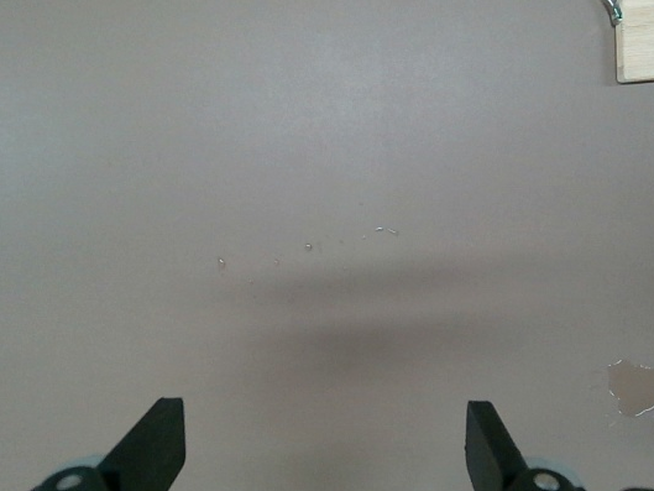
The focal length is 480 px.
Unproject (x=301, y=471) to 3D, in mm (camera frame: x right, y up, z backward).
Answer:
(-31, -280, -604)

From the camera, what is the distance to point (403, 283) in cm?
54.8

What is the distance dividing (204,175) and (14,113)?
0.228m

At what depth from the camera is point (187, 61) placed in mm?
528

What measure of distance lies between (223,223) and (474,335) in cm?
31.8

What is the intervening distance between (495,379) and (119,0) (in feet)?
1.969

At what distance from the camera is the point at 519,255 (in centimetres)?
52.8

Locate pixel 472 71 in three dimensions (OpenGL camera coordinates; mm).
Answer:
(156, 187, -498)

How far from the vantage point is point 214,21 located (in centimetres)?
51.7

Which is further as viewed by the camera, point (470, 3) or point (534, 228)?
point (534, 228)

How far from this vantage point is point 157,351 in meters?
0.595

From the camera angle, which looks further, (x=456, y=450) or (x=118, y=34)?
(x=456, y=450)

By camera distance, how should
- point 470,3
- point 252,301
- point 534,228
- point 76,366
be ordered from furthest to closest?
point 76,366 → point 252,301 → point 534,228 → point 470,3

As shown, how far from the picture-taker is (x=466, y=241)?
53.2cm

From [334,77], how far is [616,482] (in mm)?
584

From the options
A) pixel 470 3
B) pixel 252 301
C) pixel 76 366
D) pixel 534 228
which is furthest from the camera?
pixel 76 366

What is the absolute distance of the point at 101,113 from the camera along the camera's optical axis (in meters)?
0.548

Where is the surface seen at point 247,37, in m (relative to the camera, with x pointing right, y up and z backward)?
(-0.085, 0.225, -0.516)

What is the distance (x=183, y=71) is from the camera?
1.739 ft

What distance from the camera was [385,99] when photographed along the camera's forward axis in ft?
1.682

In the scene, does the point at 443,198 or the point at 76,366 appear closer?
the point at 443,198

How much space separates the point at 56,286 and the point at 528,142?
0.573 m

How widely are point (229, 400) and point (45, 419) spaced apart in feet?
0.783
